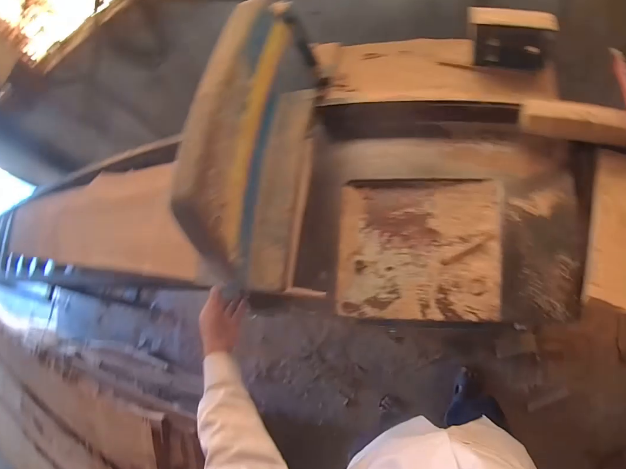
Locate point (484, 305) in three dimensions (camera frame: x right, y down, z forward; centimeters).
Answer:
(30.4, 12.6, 58.6)

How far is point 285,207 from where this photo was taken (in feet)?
1.95

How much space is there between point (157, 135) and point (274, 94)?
0.86 meters

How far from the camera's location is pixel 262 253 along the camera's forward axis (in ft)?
1.91

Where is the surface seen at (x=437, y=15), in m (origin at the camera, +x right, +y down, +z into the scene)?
(0.423, -0.884, 1.174)

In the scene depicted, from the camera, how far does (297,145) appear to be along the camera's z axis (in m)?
0.62

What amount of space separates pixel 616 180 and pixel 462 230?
328 millimetres

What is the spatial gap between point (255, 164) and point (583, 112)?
1.950 feet

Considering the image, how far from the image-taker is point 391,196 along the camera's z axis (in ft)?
2.31

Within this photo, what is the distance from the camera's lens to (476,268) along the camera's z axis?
608mm

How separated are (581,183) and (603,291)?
0.23m

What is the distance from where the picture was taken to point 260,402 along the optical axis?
1592 millimetres

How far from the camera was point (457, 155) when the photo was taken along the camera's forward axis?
68.1cm

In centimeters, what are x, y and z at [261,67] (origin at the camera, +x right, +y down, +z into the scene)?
(-10.3, -28.9, 58.1)

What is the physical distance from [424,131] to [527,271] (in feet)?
1.26

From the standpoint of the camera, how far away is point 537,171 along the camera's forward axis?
1.965 ft

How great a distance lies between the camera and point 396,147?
30.07 inches

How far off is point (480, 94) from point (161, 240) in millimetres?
884
